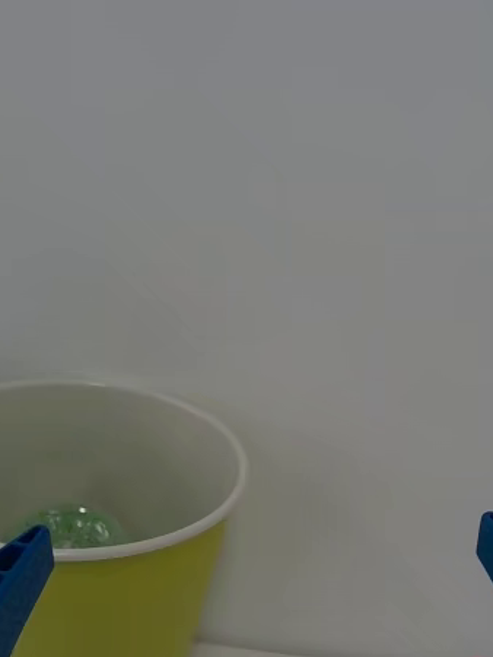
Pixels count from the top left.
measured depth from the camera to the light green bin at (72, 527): 0.430 meters
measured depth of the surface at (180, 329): 0.422 meters
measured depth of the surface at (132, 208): 0.400 meters
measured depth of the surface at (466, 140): 0.377 meters
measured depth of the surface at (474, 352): 0.413 meters
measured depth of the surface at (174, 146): 0.388 meters
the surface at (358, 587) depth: 0.477 meters
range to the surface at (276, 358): 0.424 meters
